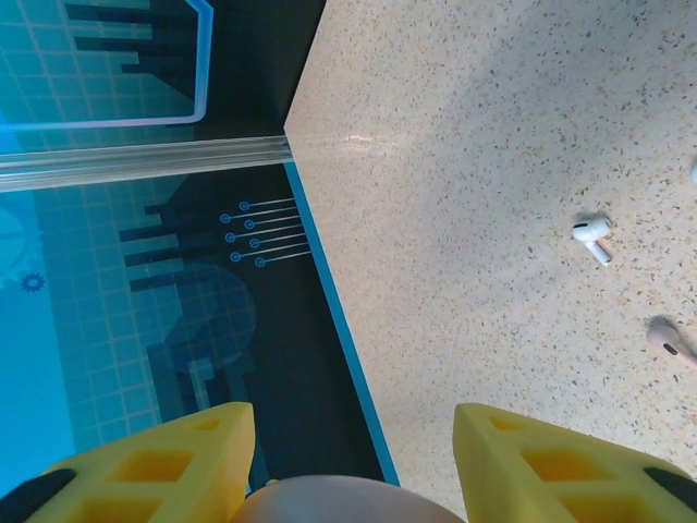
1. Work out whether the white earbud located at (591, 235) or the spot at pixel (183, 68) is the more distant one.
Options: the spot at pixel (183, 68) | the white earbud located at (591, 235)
the spot at pixel (183, 68)
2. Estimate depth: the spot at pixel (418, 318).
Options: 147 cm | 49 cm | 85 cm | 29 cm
49 cm
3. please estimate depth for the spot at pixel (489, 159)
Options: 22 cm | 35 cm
35 cm
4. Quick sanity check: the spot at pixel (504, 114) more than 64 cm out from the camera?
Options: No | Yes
No
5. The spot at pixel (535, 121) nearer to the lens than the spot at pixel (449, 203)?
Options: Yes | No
Yes
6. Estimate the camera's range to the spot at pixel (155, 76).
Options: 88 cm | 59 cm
59 cm
